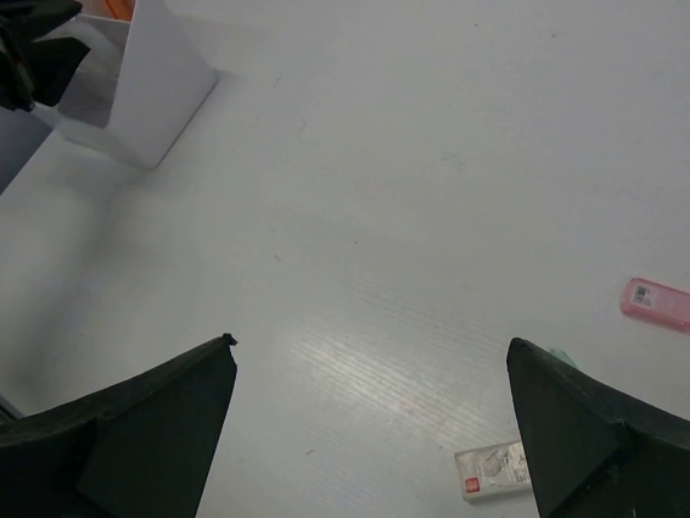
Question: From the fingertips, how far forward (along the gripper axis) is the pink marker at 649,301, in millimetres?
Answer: Looking down the gripper's axis, the fingertips are behind the pink marker at 649,301 by 120 mm.

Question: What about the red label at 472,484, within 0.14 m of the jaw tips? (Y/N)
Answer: N

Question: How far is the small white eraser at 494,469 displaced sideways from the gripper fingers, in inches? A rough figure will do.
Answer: The left/right gap between the gripper fingers and the small white eraser at 494,469 measures 3 in to the right.

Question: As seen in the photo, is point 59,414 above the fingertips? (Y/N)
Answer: N.

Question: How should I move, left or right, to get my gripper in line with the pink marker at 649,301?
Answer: To reach the pink marker at 649,301, the hand has to go right.

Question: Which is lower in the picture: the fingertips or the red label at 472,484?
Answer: The red label at 472,484 is lower in the picture.

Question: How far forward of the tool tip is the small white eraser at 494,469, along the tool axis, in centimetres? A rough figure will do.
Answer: Only counting the approach direction, the small white eraser at 494,469 is forward of the fingertip plane by 3 cm.

